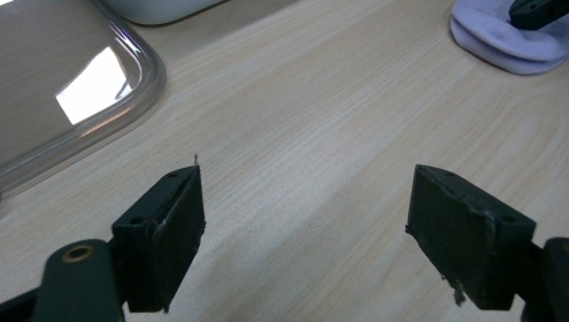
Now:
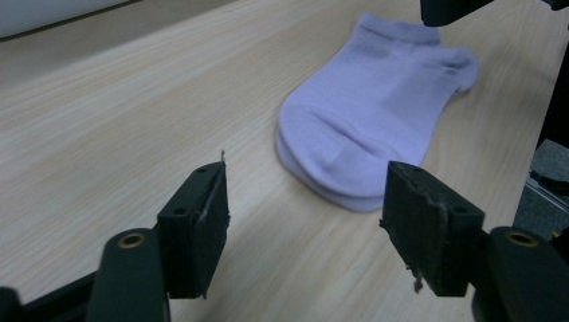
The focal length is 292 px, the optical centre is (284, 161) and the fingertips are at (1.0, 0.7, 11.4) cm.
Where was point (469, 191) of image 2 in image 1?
out of view
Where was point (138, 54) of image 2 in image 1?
[270, 28]
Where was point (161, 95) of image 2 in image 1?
[293, 61]
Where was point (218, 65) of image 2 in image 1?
[335, 35]
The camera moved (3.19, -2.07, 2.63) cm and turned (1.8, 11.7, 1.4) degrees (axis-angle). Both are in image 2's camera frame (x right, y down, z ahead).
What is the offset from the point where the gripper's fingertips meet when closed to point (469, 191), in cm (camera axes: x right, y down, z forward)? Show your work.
Match in image 1: out of view, so can't triangulate
Estimated depth ≈ 17.3 cm
Right of the camera = (x - centre x) * depth / focal length = (469 - 284) * 17.3 / 292 = 11.0 cm
Down from the camera = (y - centre y) * depth / focal length = (191 - 161) * 17.3 / 292 = 1.8 cm
From the fingertips = (right, down, depth) - fingertips = (11.0, 1.8, 17.3) - (1.0, 0.7, 11.4) = (10.0, 1.1, 5.9) cm
Between the fingers? no
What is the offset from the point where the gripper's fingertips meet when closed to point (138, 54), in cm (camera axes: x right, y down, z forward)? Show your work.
Match in image 1: (270, 28)
Lens distortion: small
Corrected for the turn = (270, 28) rotated by (-1.8, -11.7, -1.4) degrees = (206, 36)
Disparity in x = 206 - 138 = 68 px
Pixels from centre = 206 - 284 = -78 px
Depth = (focal length * move right - pixels from centre * move ahead) / disparity = (292 * 3.19 - (-78) * 2.63) / 68 = (931.48 - (-205.14)) / 68 = 1136.62 / 68 = 16.7 cm
Right of the camera = (x - centre x) * depth / focal length = (138 - 284) * 16.7 / 292 = -8.3 cm
Down from the camera = (y - centre y) * depth / focal length = (54 - 161) * 16.7 / 292 = -6.1 cm
From the fingertips = (right, down, depth) - fingertips = (-8.3, -6.1, 16.7) - (1.0, 0.7, 11.4) = (-9.3, -6.8, 5.3) cm
Between the fingers? no
